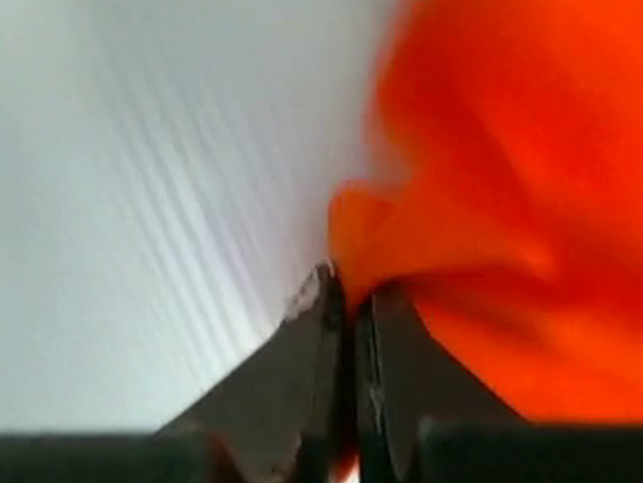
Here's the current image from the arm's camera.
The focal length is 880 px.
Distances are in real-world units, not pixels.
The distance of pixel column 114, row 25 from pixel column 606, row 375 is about 111 mm.
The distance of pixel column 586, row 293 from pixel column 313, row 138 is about 57 mm.
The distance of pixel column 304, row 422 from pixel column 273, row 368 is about 16 mm.
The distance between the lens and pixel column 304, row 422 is 86 mm.
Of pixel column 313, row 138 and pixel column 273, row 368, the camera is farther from pixel column 313, row 138.
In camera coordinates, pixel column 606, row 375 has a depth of 165 mm.
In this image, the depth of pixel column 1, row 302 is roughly 187 mm.
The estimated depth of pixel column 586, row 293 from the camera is 157 mm.
